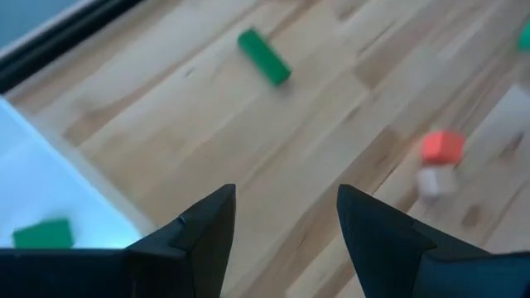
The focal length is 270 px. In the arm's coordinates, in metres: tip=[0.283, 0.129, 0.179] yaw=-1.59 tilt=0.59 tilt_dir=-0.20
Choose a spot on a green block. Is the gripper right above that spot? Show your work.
Green block: at (41, 234)
Spot straight below the gripper: (255, 208)
Gap right in the image ≈ -0.199 m
Gap up in the image ≈ -0.025 m
Image right, in the arm's axes = (cos(yaw), sin(yaw)) = (cos(-1.59), sin(-1.59)) = (-0.019, -1.000)
Image up, in the arm's axes = (-sin(yaw), cos(yaw)) = (1.000, -0.019)
Move = gap right * image right + gap up * image up = -0.199 * (-0.019, -1.000) + (-0.025) * (1.000, -0.019) = (-0.021, 0.199) m
Target = tip + move = (0.283, 0.129) + (-0.021, 0.199) = (0.262, 0.328) m
Distance to move = sqrt((-0.021)^2 + 0.199^2) = 0.200 m
Lined up (within 0.02 m)? 0.200 >= 0.02, so no
